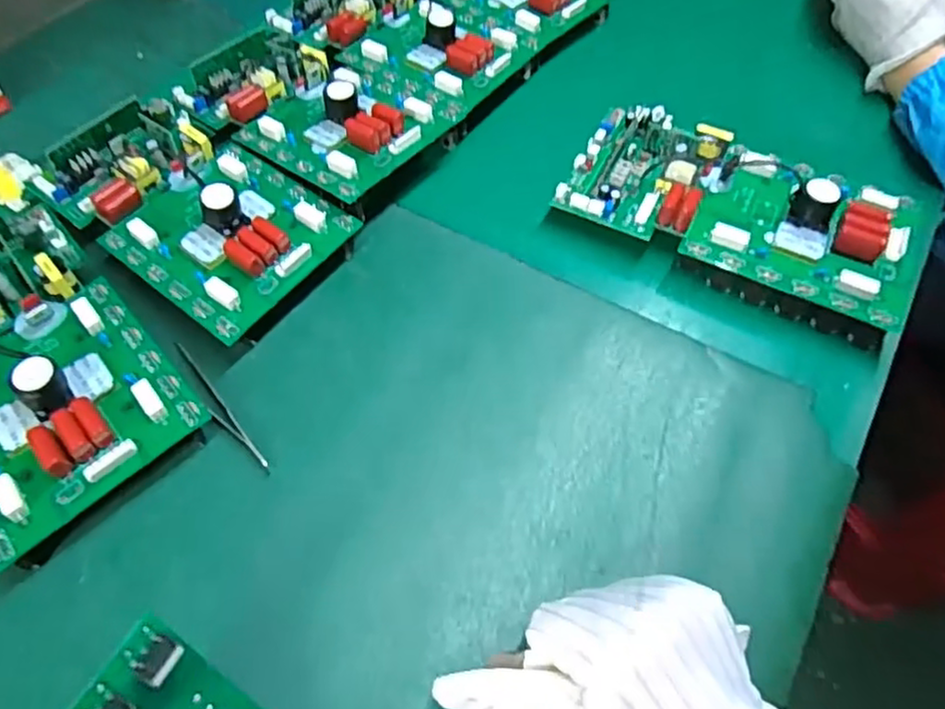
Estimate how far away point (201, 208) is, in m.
0.468
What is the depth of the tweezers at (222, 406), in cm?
41.6
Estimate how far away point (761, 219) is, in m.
0.466
